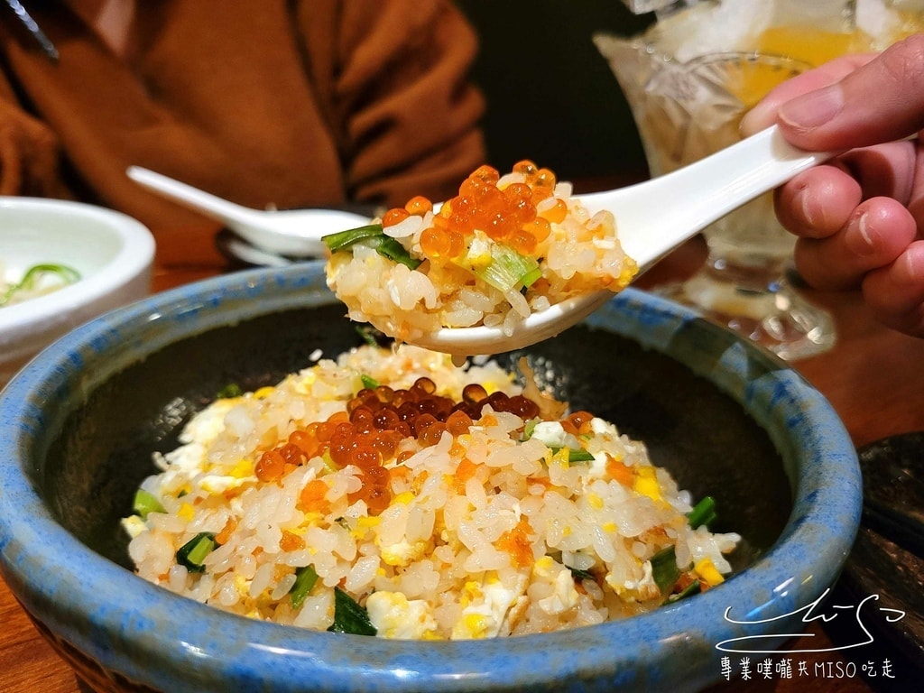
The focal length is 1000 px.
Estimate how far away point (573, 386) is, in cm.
27.0
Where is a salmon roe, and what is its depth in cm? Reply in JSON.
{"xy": [382, 435], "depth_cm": 21.7}
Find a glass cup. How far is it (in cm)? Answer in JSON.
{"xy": [744, 233], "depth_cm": 35.7}
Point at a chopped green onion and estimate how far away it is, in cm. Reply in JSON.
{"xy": [371, 241], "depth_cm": 22.0}
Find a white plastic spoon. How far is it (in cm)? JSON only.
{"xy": [652, 229], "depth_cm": 24.3}
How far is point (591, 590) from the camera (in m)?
0.20
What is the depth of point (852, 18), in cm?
33.9
